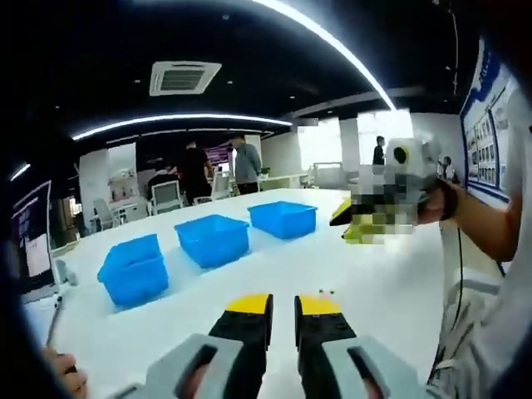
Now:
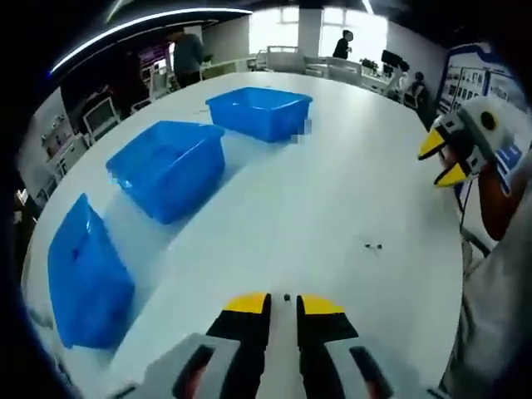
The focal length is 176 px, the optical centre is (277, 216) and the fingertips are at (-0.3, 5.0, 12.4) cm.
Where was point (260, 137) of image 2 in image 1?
[277, 235]
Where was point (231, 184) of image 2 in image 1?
[249, 256]
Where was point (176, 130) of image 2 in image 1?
[225, 222]
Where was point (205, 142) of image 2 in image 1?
[236, 227]
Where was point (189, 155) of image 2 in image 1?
[225, 231]
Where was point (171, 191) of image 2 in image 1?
[210, 248]
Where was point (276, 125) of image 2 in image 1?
[288, 226]
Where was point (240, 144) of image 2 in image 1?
[262, 237]
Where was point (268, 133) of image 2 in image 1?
[282, 232]
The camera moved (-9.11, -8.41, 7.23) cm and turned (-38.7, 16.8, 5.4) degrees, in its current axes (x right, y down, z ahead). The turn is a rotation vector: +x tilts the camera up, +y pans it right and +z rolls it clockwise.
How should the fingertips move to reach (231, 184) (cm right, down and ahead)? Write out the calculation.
In image 1: (249, 256)
Lens distortion: too large to triangulate
Estimated depth ≈ 19.4 cm
Right of the camera ≈ -5.3 cm
Down from the camera ≈ -3.7 cm
Offset = (right, down, depth) - fingertips = (-5.3, -3.7, 19.4) - (-0.3, 5.0, 12.4) = (-5.0, -8.7, 7.0) cm
Between the fingers? no
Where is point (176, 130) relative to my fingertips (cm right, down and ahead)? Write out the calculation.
In image 1: (225, 222)
Lens distortion: too large to triangulate
Estimated depth ≈ 20.9 cm
Right of the camera ≈ -15.3 cm
Down from the camera ≈ -13.0 cm
Offset = (right, down, depth) - fingertips = (-15.3, -13.0, 20.9) - (-0.3, 5.0, 12.4) = (-15.0, -18.0, 8.5) cm
Between the fingers? no
